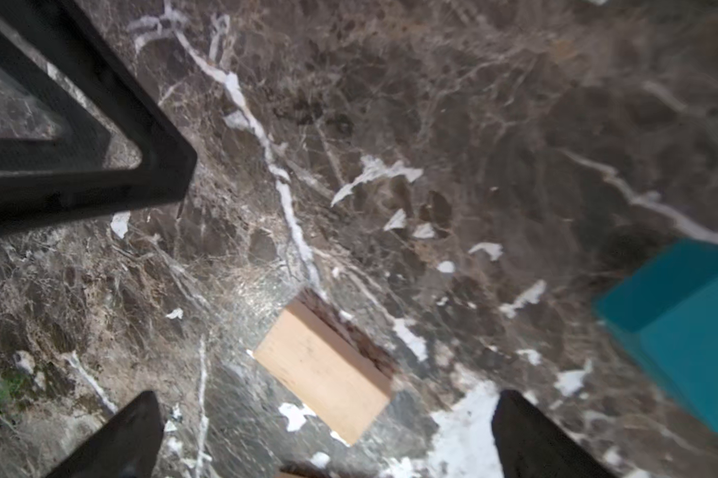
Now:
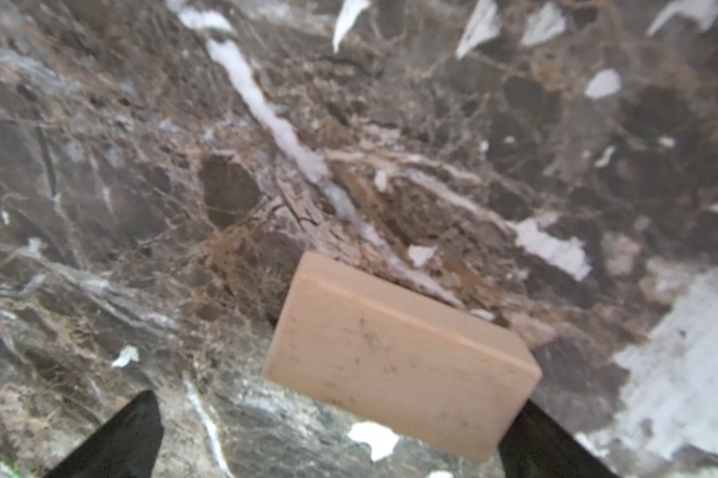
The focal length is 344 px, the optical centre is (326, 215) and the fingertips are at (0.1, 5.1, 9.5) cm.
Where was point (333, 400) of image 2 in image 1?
[283, 379]
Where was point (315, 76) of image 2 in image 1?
[319, 213]
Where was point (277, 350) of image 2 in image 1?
[265, 342]
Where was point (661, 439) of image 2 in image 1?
out of view
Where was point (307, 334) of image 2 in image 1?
[281, 338]
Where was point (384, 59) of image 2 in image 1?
[351, 218]
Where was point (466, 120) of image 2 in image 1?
[381, 259]
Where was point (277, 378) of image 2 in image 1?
[259, 357]
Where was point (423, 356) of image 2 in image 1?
[333, 370]
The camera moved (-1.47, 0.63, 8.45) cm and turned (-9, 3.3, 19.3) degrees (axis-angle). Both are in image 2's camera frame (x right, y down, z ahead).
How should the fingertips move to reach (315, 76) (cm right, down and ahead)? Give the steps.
Match in image 1: (319, 213)
Lens distortion: small, but non-square pixels can throw off triangulation
Depth ≈ 8.0 cm
Right of the camera ≈ -0.3 cm
Down from the camera ≈ -3.0 cm
Offset = (right, down, depth) - fingertips = (-0.3, -3.0, 8.0) - (0.1, 5.1, 9.5) = (-0.4, -8.1, -1.5) cm
Is that point where the fingertips would close? no
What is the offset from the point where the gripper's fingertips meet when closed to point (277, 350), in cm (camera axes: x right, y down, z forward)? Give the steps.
Match in image 1: (265, 342)
Lens distortion: small, but non-square pixels can throw off triangulation
Depth ≈ 8.3 cm
Right of the camera ≈ -1.2 cm
Down from the camera ≈ 3.0 cm
Offset = (right, down, depth) - fingertips = (-1.2, 3.0, 8.3) - (0.1, 5.1, 9.5) = (-1.3, -2.1, -1.2) cm
Is that point where the fingertips would close? no
